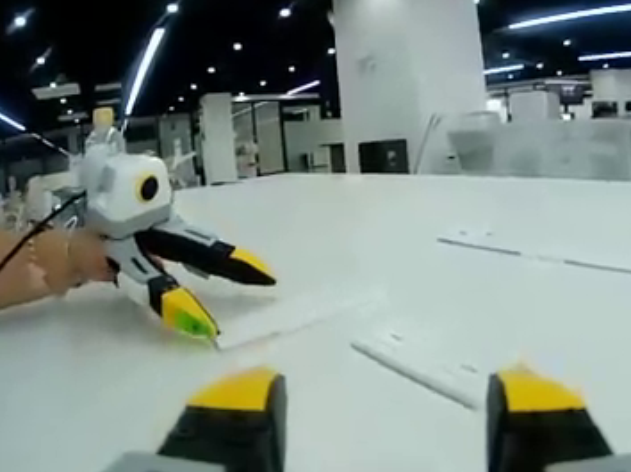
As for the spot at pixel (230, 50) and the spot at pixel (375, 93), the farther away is the spot at pixel (230, 50).
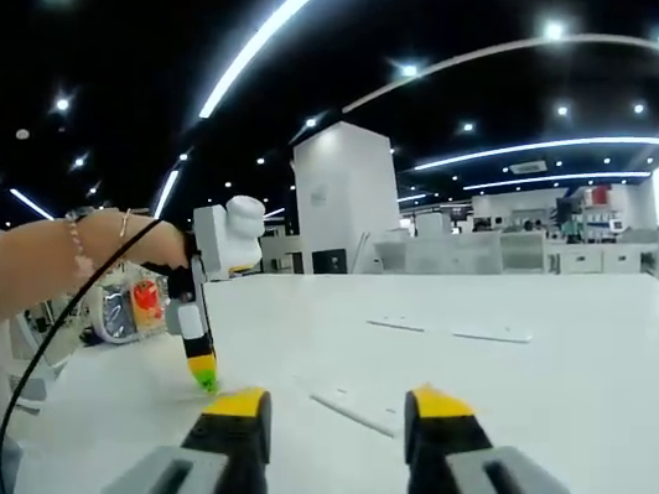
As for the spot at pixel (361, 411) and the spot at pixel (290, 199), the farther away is the spot at pixel (290, 199).
